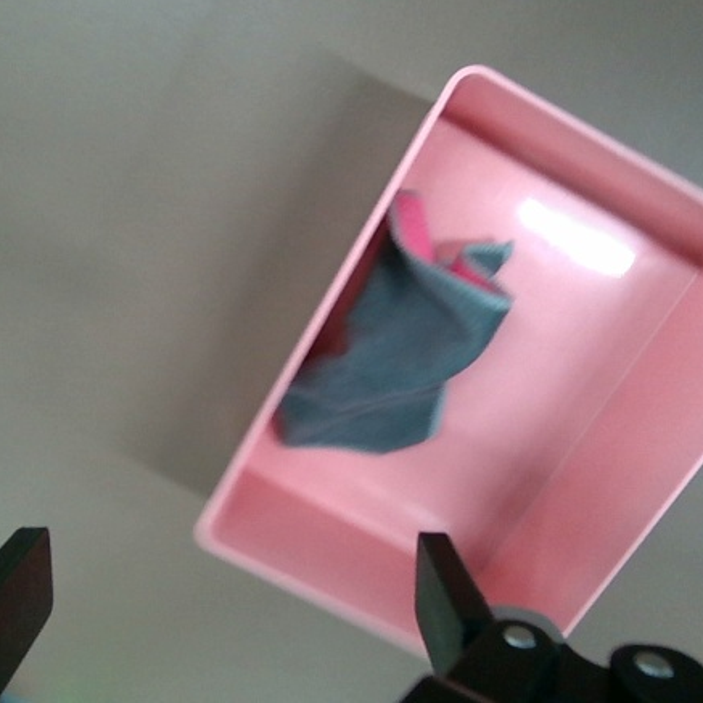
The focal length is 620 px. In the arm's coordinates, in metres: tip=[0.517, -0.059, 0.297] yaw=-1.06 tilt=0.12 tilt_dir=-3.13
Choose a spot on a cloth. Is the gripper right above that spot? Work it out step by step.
Cloth: at (425, 316)
Spot straight below the gripper: (284, 311)
Gap right in the image ≈ 0.093 m
Gap up in the image ≈ 0.008 m
Image right, in the arm's axes = (cos(yaw), sin(yaw)) = (cos(-1.06), sin(-1.06)) = (0.489, -0.872)
Image up, in the arm's axes = (-sin(yaw), cos(yaw)) = (0.872, 0.489)
Move = gap right × image right + gap up × image up = 0.093 × (0.489, -0.872) + 0.008 × (0.872, 0.489) = (0.052, -0.077) m
Goal = tip + move = (0.517, -0.059) + (0.052, -0.077) = (0.569, -0.136) m
Length of the move = √(0.052² + (-0.077)²) = 0.093 m
Lined up (within 0.02 m)? 0.093 ≥ 0.02, so no
